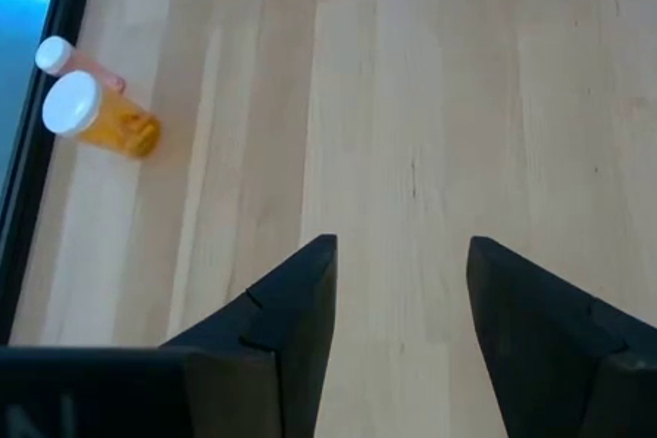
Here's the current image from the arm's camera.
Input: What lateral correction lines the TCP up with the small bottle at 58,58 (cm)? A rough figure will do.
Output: 23 cm left
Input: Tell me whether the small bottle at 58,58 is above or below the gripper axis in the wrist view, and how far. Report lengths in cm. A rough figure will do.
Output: 2 cm up
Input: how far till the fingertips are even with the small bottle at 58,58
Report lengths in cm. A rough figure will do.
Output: 25 cm
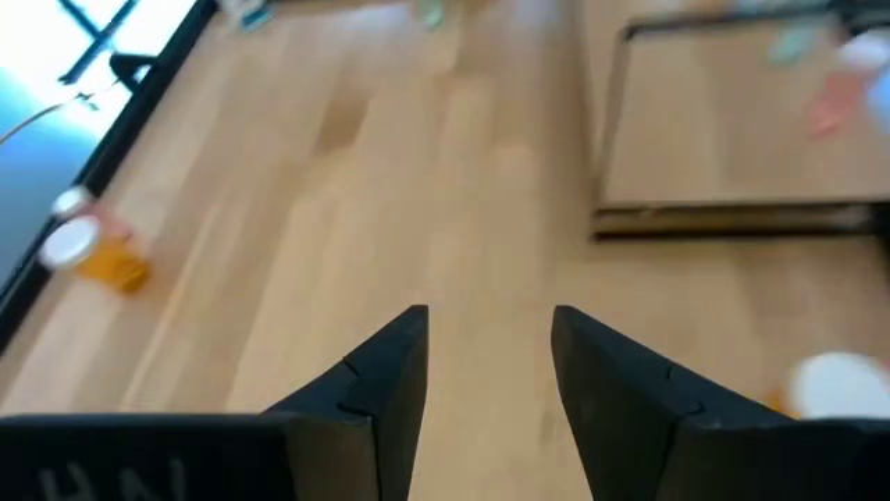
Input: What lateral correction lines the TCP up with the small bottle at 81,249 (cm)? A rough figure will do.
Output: 31 cm left
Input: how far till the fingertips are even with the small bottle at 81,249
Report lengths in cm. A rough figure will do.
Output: 24 cm
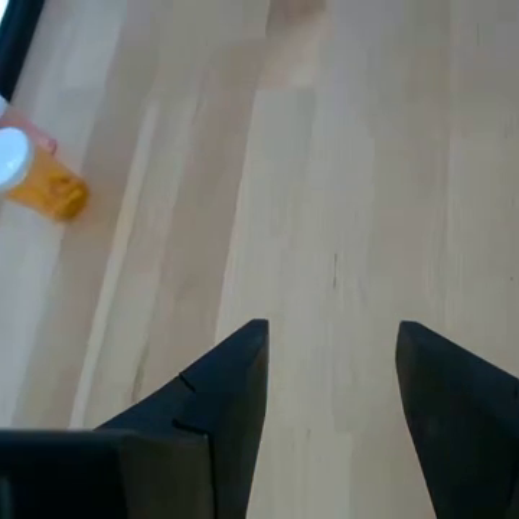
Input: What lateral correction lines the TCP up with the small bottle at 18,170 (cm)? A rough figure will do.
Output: 19 cm left
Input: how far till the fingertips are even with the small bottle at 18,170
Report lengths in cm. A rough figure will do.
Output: 21 cm
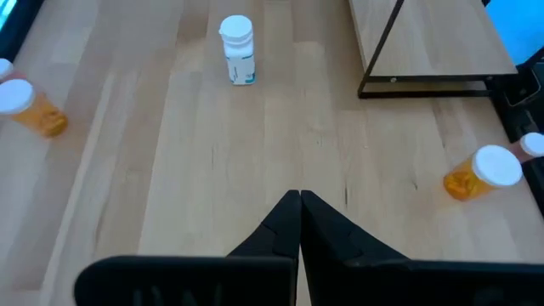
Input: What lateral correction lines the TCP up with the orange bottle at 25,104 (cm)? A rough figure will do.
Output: 29 cm left
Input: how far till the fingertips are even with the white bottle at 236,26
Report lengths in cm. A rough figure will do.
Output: 27 cm
